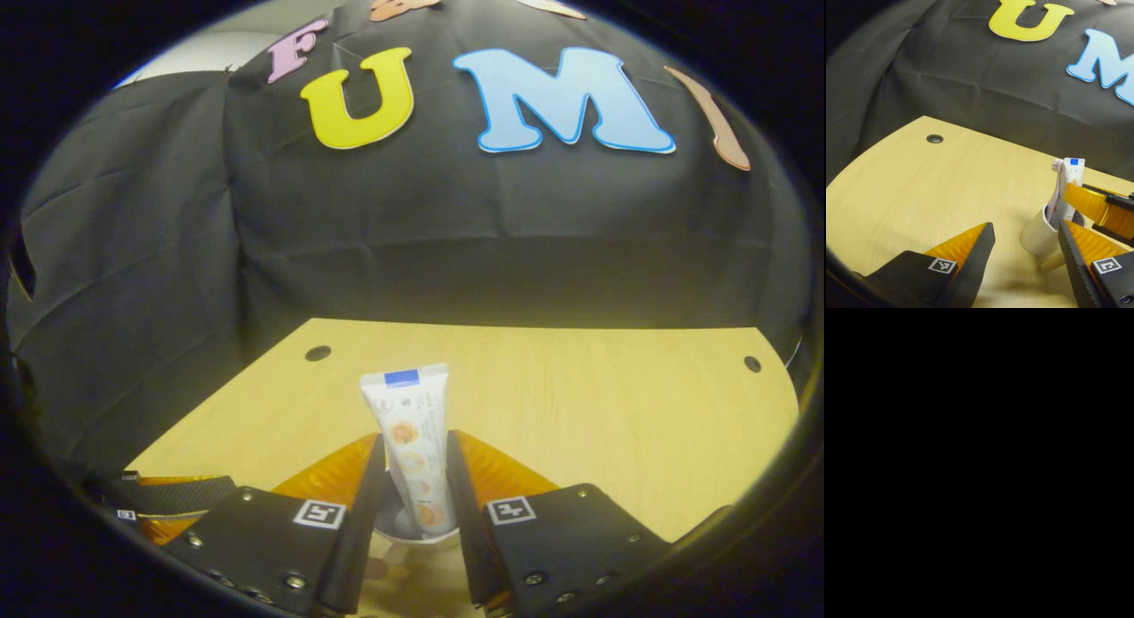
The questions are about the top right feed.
1. Please give distance of the cup at <1039, 231> from the counter at <916, 187>. (Unit: mm) Leave out the unit.
280
2. What depth does the camera see the cup at <1039, 231> at? (Unit: mm) Leave out the unit.
209
3. Is the counter at <916, 187> further away from the camera than the toothbrush at <1060, 187>?
Yes
4. At what distance from the camera does point <920, 226> appear? (Unit: mm) Leave out the unit.
260
